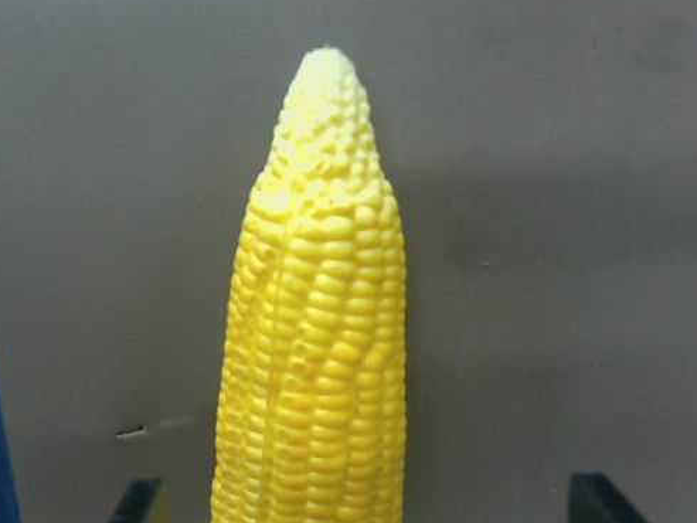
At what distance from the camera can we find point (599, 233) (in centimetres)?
18.7

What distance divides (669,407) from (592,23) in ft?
0.370

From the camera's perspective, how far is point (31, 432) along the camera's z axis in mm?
198

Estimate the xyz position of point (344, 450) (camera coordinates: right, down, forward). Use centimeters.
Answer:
(-0.1, 4.4, 15.2)

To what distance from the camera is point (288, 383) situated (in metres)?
0.150

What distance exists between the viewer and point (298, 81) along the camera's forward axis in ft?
0.496

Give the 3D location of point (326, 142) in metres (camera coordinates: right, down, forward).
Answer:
(-0.005, -0.027, 0.147)

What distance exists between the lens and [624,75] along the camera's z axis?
17.6cm

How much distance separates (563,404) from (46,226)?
16.0 cm

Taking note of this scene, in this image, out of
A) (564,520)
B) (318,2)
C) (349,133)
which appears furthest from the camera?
(564,520)

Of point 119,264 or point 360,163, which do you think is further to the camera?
point 119,264

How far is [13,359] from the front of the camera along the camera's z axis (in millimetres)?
192

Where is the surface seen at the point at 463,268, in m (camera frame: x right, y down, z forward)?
(0.033, 0.002, 0.188)

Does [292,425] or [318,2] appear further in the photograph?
[318,2]

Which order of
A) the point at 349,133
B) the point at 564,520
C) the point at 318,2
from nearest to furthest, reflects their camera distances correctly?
the point at 349,133 < the point at 318,2 < the point at 564,520

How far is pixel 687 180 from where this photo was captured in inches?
7.22

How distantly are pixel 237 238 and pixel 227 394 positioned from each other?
0.151 ft

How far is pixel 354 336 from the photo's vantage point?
14.8 centimetres

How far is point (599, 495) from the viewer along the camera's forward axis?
0.446 ft

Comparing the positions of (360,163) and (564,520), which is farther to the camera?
(564,520)

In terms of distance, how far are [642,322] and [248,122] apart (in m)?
0.125

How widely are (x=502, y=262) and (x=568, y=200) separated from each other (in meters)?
0.025

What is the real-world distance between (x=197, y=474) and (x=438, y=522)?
77 millimetres
